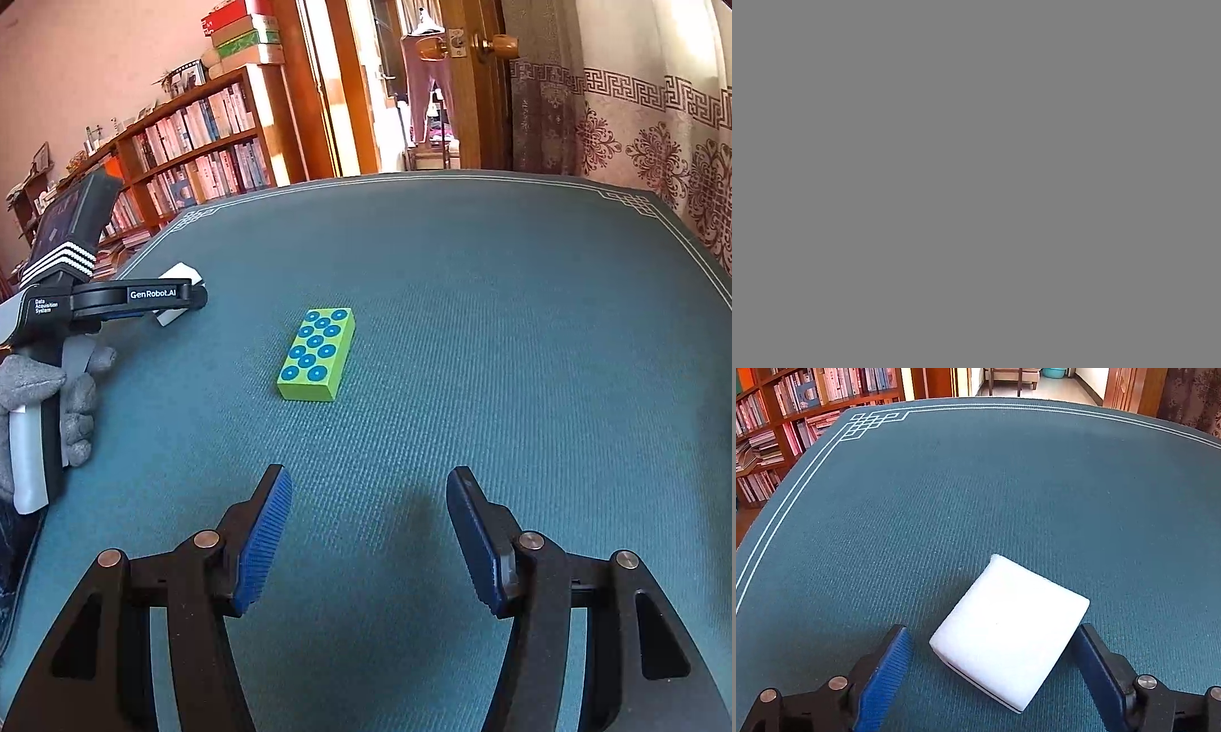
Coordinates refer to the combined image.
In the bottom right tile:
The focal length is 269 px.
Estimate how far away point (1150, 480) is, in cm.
19.8
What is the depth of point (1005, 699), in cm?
8.4
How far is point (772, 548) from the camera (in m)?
0.156
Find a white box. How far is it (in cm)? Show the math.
Pixel: (1010, 634)
Edge pixels: (962, 597), (1057, 661)
Size in pixels = sqrt((1057 - 962)^2 + (661 - 597)^2) = 115 px
Actual size ≈ 4.4 cm
Distance from the camera = focal length * actual size / size in pixels = 269 * 4.4 / 115 = 10.3 cm
